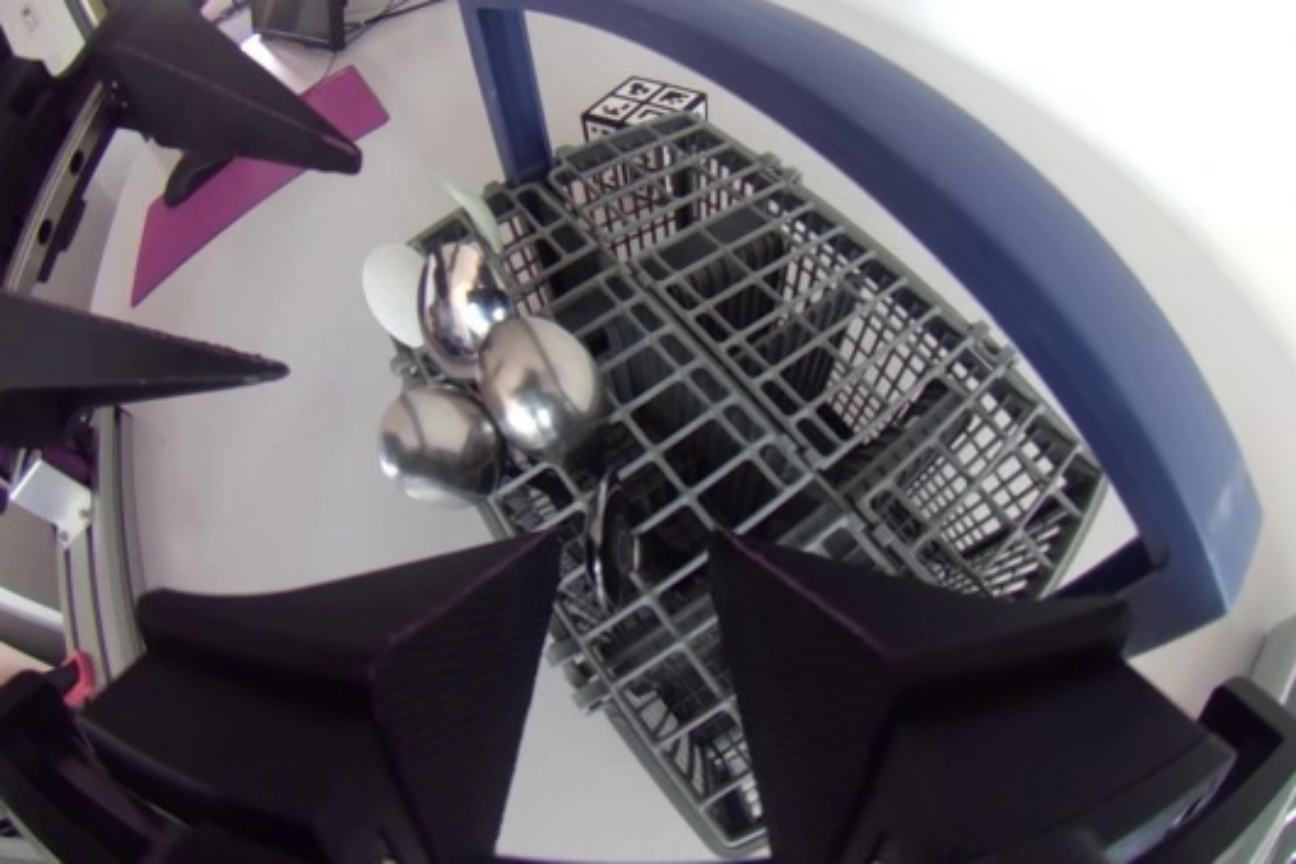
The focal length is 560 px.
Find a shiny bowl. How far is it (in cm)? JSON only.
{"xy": [438, 433], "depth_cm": 11.5}
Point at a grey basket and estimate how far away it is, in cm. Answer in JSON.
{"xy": [933, 438], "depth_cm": 13.2}
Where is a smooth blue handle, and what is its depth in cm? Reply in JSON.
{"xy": [1014, 240], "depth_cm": 4.4}
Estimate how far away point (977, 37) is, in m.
0.431
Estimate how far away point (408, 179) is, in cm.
40.6
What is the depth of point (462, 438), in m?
0.119
